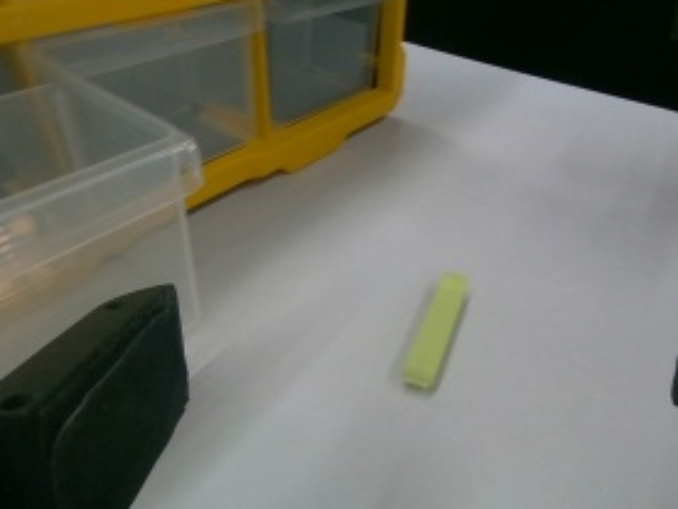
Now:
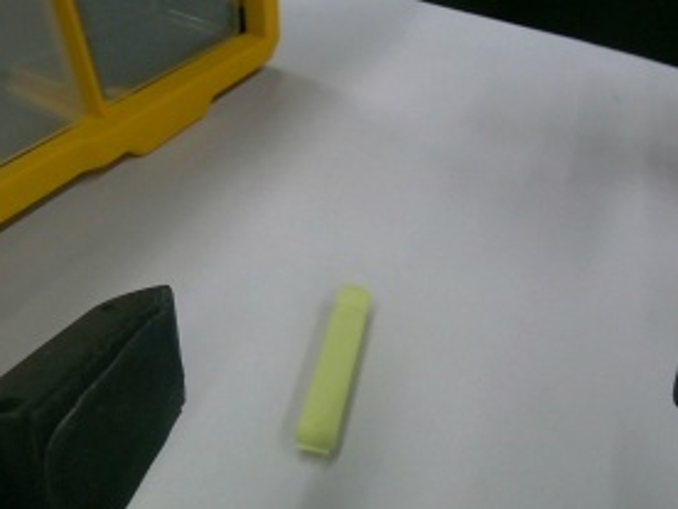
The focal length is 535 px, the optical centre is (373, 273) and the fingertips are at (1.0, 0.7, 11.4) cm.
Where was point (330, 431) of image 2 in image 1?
[430, 372]
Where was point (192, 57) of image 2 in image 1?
[333, 104]
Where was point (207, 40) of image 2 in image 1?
[345, 92]
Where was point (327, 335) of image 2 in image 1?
[431, 306]
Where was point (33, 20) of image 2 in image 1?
[231, 67]
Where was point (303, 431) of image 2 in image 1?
[409, 367]
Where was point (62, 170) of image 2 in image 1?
[232, 177]
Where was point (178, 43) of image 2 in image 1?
[319, 93]
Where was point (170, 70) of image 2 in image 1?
[316, 111]
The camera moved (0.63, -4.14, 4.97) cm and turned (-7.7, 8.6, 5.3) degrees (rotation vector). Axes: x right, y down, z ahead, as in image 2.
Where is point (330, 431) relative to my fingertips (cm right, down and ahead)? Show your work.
Match in image 1: (430, 372)
Lens distortion: small
Without the rotation = (430, 372) rotated by (7.7, -8.6, -5.3) degrees = (355, 297)
Disparity in y = 297 − 431 = -134 px
Pixels from centre = 297 − 273 = 24 px
Depth = (focal length × move down − pixels from centre × move ahead) ÷ disparity = (535 × (-4.14) − 24 × 4.97) ÷ (-134) = (-2214.9 − 119.28) ÷ (-134) = -2334.18 ÷ (-134) = 17.4 cm
Right of the camera = (x − centre x) × depth ÷ focal length = (330 − 373) × 17.4 ÷ 535 = -1.4 cm
Down from the camera = (y − centre y) × depth ÷ focal length = (431 − 273) × 17.4 ÷ 535 = 5.1 cm
Offset = (right, down, depth) − fingertips = (-1.4, 5.1, 17.4) − (1.0, 0.7, 11.4) = (-2.4, 4.4, 6.0) cm
Between the fingers? no
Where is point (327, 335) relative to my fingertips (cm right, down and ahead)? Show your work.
Match in image 1: (431, 306)
Lens distortion: small
Without the rotation = (431, 306) rotated by (7.7, -8.6, -5.3) degrees = (350, 232)
Disparity in y = 232 − 335 = -103 px
Pixels from centre = 232 − 273 = -41 px
Depth = (focal length × move down − pixels from centre × move ahead) ÷ disparity = (535 × (-4.14) − (-41) × 4.97) ÷ (-103) = (-2214.9 − (-203.77)) ÷ (-103) = -2011.13 ÷ (-103) = 19.5 cm
Right of the camera = (x − centre x) × depth ÷ focal length = (327 − 373) × 19.5 ÷ 535 = -1.7 cm
Down from the camera = (y − centre y) × depth ÷ focal length = (335 − 273) × 19.5 ÷ 535 = 2.3 cm
Offset = (right, down, depth) − fingertips = (-1.7, 2.3, 19.5) − (1.0, 0.7, 11.4) = (-2.7, 1.6, 8.1) cm
Between the fingers? no
